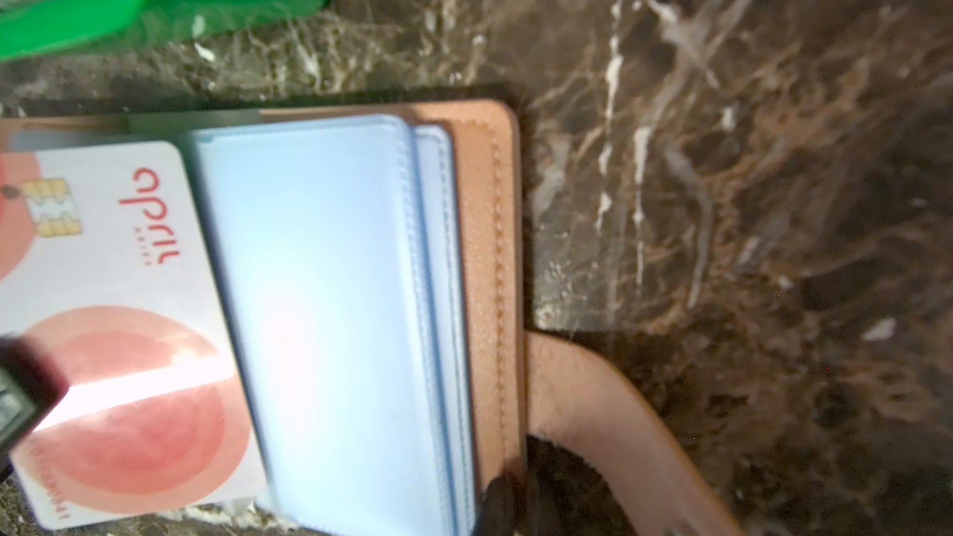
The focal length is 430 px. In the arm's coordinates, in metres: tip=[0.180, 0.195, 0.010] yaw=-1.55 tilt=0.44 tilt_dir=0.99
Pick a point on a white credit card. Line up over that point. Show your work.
White credit card: at (104, 329)
Spot straight below the gripper: (517, 494)
Gap right in the image ~ -0.081 m
Gap up in the image ~ 0.034 m
Image right, in the arm's axes = (cos(yaw), sin(yaw)) = (cos(-1.55), sin(-1.55)) = (0.021, -1.000)
Image up, in the arm's axes = (-sin(yaw), cos(yaw)) = (1.000, 0.021)
Move = gap right * image right + gap up * image up = -0.081 * (0.021, -1.000) + 0.034 * (1.000, 0.021) = (0.032, 0.082) m
Target = tip + move = (0.180, 0.195) + (0.032, 0.082) = (0.212, 0.277) m
Distance to move = sqrt(0.032**2 + 0.082**2) = 0.088 m
Already lined up (within 0.02 m)? 0.088 >= 0.02, so no
